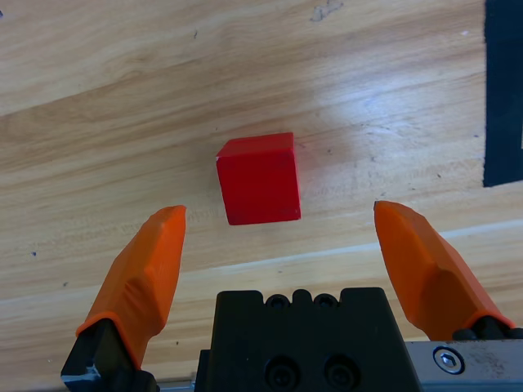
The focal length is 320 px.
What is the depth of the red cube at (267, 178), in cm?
16.4
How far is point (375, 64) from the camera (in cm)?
17.5
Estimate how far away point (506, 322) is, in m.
0.08
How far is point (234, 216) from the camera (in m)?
0.17
